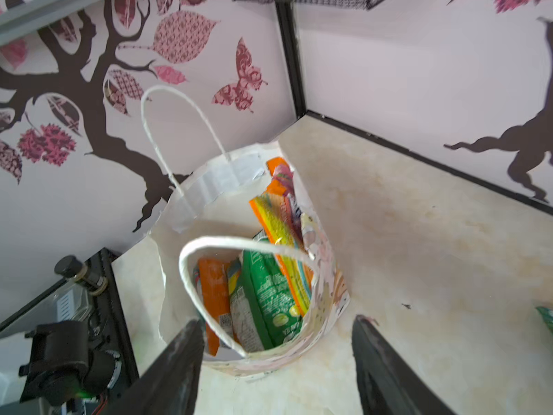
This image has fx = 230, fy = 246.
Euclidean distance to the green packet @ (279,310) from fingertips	17.8 centimetres.
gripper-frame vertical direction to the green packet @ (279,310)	Down.
